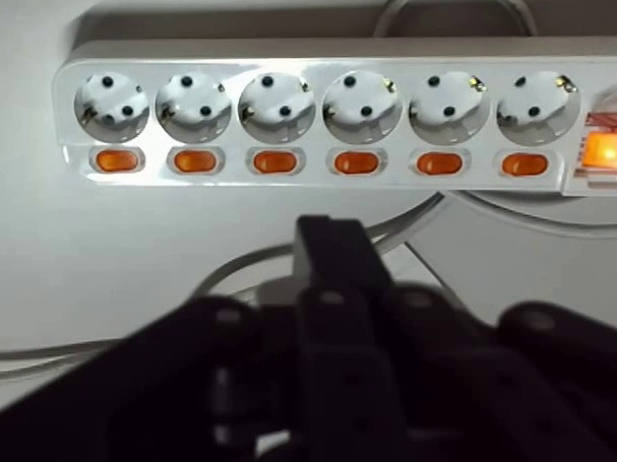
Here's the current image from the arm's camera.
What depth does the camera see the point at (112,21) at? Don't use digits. thirty-eight centimetres
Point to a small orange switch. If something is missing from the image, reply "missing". (196,160)
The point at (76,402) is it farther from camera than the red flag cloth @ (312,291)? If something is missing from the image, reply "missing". missing
